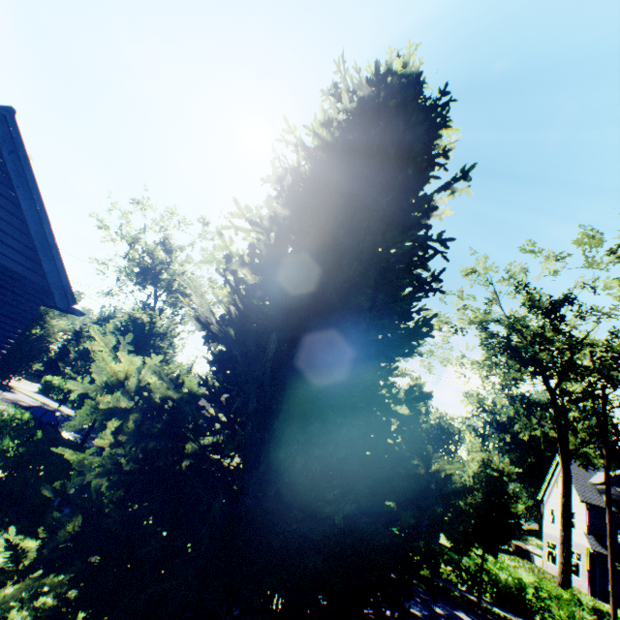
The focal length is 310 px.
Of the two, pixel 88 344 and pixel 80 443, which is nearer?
pixel 88 344

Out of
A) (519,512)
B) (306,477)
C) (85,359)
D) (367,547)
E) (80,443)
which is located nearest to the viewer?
(367,547)

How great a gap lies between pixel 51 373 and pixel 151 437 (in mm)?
58848

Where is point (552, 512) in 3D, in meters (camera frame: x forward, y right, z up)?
(35.69, 27.94, -23.36)

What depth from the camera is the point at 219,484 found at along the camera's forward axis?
16.2ft

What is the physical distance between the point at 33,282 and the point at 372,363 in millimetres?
7241

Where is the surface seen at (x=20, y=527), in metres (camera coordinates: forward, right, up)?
(6.20, -5.79, -4.35)

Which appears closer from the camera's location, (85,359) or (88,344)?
(88,344)

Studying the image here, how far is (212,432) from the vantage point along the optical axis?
13.3 ft

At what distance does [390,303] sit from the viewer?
16.7 ft

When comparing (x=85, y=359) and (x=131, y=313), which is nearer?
(x=131, y=313)

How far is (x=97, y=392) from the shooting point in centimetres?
328

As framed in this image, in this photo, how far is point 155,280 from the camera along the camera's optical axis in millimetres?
31875

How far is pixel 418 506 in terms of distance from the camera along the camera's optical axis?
13.5ft

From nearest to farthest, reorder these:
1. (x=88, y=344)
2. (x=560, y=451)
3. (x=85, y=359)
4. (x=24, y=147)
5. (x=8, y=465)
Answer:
1. (x=88, y=344)
2. (x=24, y=147)
3. (x=8, y=465)
4. (x=560, y=451)
5. (x=85, y=359)

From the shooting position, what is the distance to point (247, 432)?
3512 millimetres

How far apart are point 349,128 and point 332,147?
2.41 feet

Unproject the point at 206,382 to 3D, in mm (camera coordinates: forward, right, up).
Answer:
(5914, -1968, -1377)

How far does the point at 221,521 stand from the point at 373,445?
2302 mm

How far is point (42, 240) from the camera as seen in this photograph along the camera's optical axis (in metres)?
6.12

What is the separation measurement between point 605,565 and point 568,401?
13.6 metres

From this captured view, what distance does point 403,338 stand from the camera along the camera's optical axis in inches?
236

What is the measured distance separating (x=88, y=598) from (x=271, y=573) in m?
1.98
